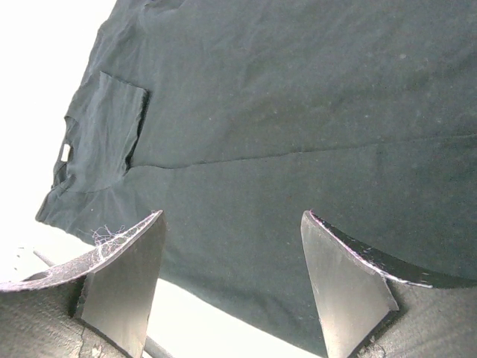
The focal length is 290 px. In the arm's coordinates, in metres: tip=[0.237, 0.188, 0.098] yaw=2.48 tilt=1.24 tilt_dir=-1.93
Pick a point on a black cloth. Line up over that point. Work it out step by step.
Black cloth: pixel (235, 117)
Going straight down, the gripper lands at: (311, 230)
Gap right in the image ≈ -0.067 m
Gap up in the image ≈ 0.111 m
Image right, in the arm's axes = (cos(yaw), sin(yaw)) = (cos(2.48), sin(2.48)) = (-0.789, 0.614)
Image up, in the arm's axes = (-sin(yaw), cos(yaw)) = (-0.614, -0.789)
Move = gap right × image right + gap up × image up = -0.067 × (-0.789, 0.614) + 0.111 × (-0.614, -0.789) = (-0.015, -0.129) m
New position = tip + move = (0.237, 0.188) + (-0.015, -0.129) = (0.222, 0.059) m
Distance to move = √((-0.015)² + (-0.129)²) = 0.130 m
Lined up to begin with (within 0.02 m)? 0.130 ≥ 0.02, so no
